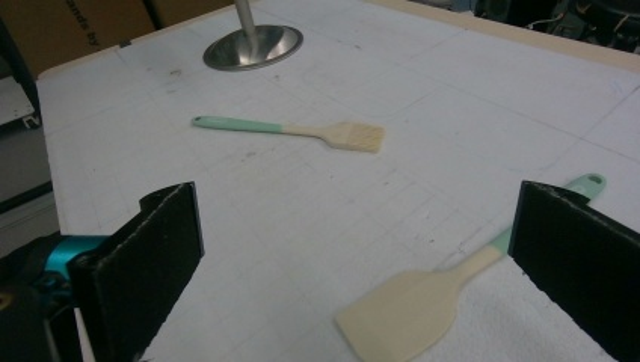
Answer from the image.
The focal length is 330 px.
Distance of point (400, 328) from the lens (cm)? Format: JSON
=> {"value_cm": 17.8}
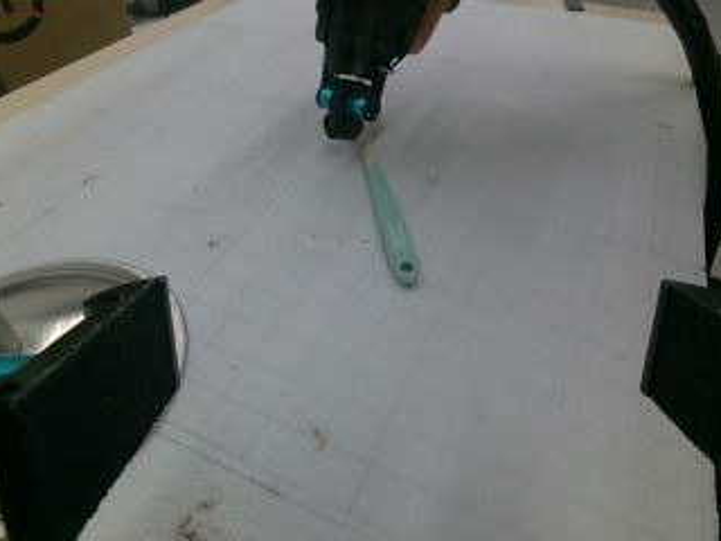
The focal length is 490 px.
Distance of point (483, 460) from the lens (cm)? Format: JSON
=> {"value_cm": 19.3}
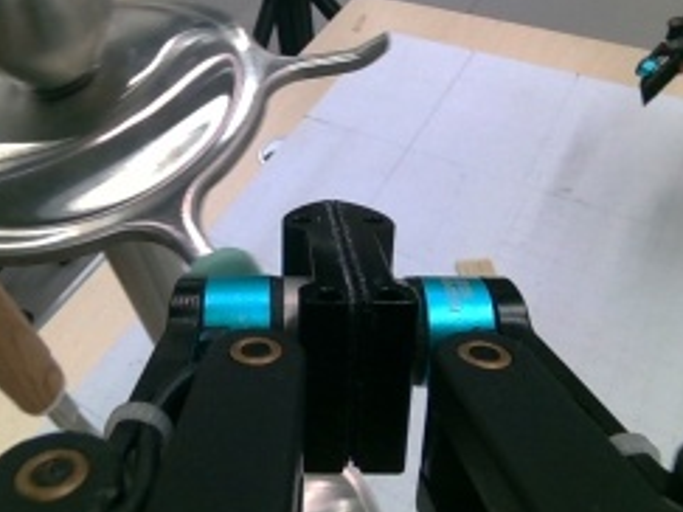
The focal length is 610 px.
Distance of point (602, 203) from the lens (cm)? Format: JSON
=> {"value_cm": 60.9}
